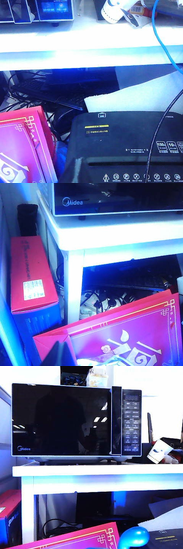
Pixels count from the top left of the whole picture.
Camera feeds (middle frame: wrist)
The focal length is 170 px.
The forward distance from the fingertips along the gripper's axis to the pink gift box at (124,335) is 0.274 metres.
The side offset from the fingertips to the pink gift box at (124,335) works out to 0.135 metres right.
